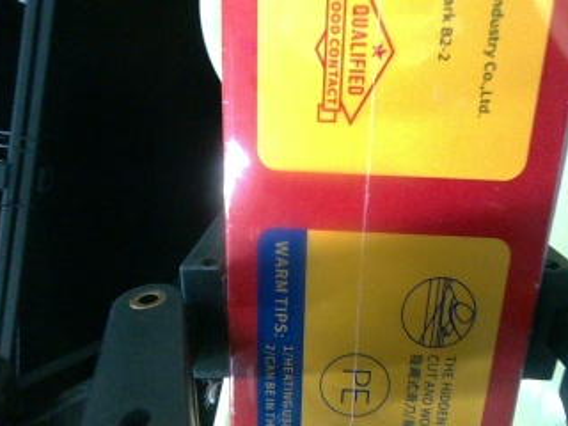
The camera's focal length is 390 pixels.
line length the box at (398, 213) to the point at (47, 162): 81.6 cm.
